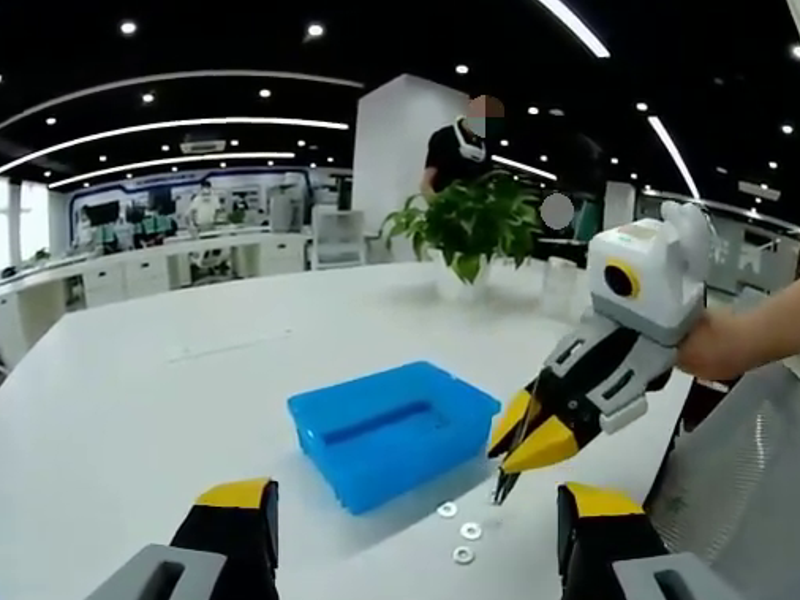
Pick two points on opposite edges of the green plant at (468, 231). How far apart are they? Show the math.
True size ≈ 33.3 cm
Endpoints: (412, 248), (537, 211)
Size in the image = √((537 − 412)² + (248 − 211)²) = 130 px
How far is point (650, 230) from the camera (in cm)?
16.0
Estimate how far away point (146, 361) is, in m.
0.418
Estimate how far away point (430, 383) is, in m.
0.376
